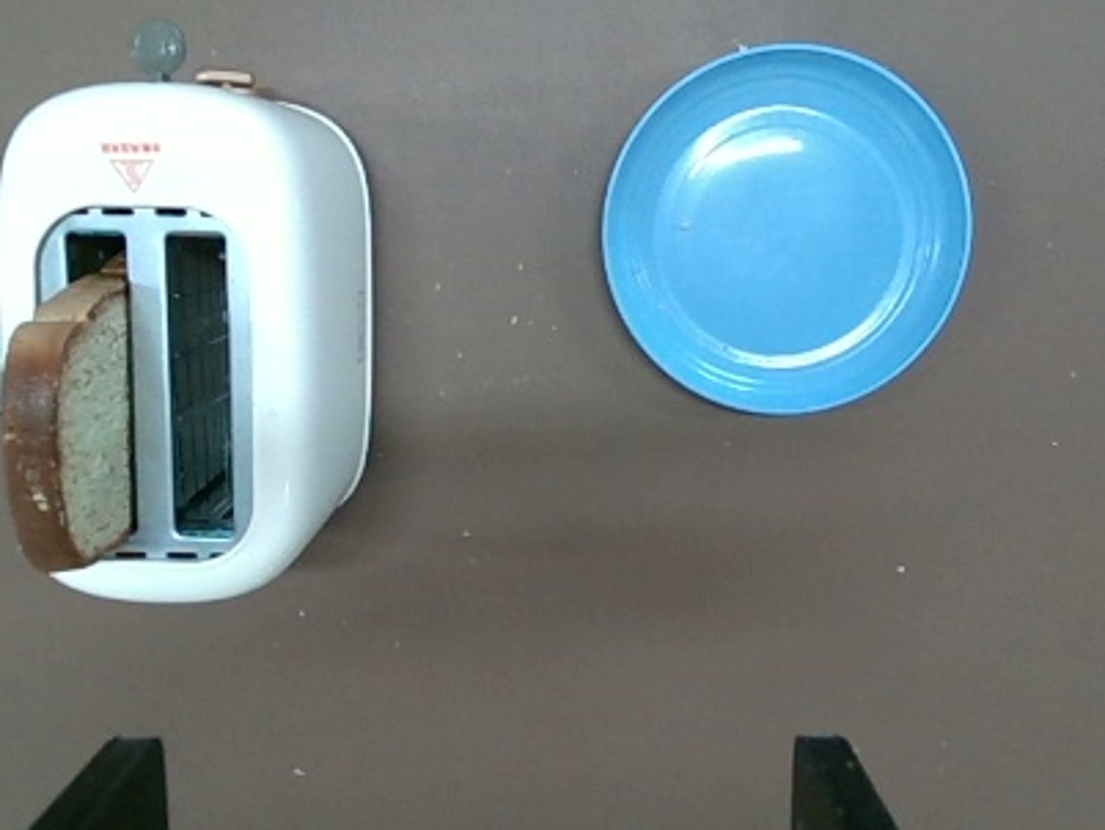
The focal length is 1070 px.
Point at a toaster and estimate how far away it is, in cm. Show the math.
Location: (226, 193)
Edge pixels: (155, 81), (155, 600)
Span in pixels = 600 - 81 = 519 px
Real span ≈ 21.9 cm
Depth = focal length · real span / span in pixels = 1070 · 21.9 / 519 = 45.2 cm
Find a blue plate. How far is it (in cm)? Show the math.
Location: (790, 221)
Edge pixels: (655, 361), (919, 97)
Span in pixels = √((919 - 655)² + (361 - 97)²) = 373 px
Real span ≈ 19.7 cm
Depth = focal length · real span / span in pixels = 1070 · 19.7 / 373 = 56.5 cm
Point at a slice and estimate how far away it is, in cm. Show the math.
Location: (67, 366)
Edge pixels: (63, 288), (71, 568)
Span in pixels = √((71 - 63)² + (568 - 288)²) = 280 px
Real span ≈ 10.6 cm
Depth = focal length · real span / span in pixels = 1070 · 10.6 / 280 = 40.5 cm
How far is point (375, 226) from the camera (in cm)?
59.5
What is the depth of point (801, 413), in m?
0.61
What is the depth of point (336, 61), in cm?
58.1
